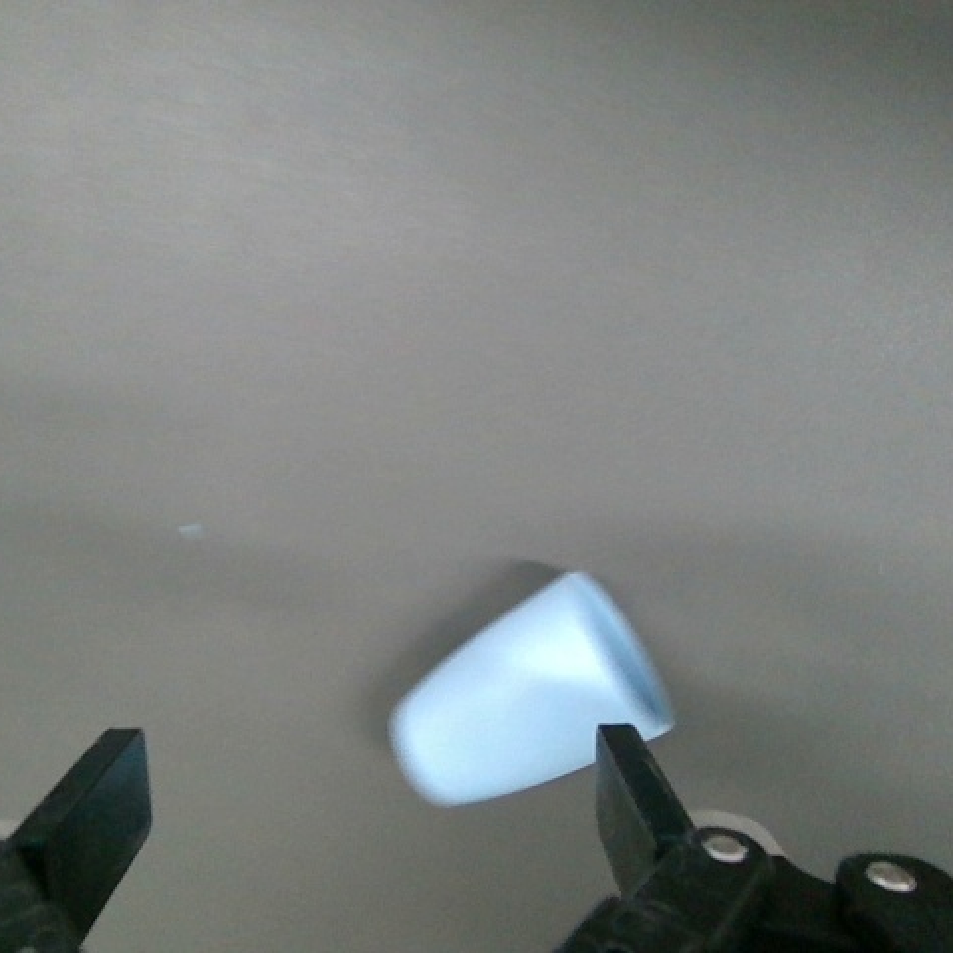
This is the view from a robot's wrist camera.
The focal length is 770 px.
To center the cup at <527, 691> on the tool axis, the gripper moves 6.0 centimetres right and 5.4 centimetres down.
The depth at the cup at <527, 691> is 36.8 centimetres.
